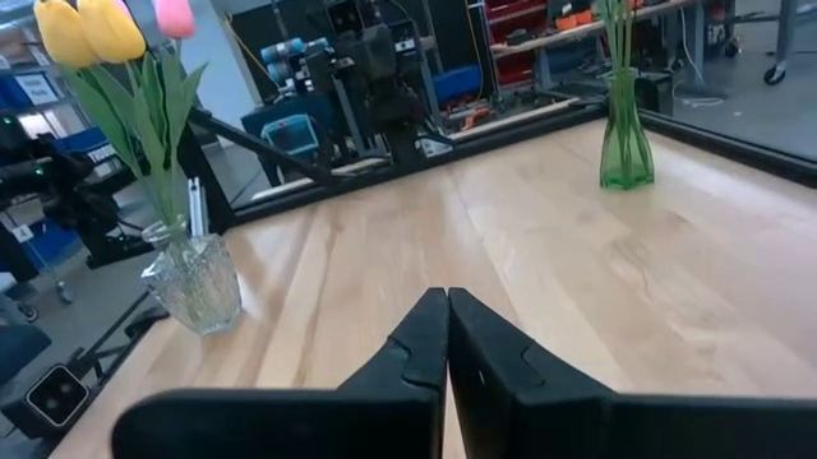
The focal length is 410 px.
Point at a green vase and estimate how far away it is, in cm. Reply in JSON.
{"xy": [628, 172], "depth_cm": 47.0}
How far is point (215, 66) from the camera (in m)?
4.538
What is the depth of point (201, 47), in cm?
447.8
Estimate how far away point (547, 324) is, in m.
0.326
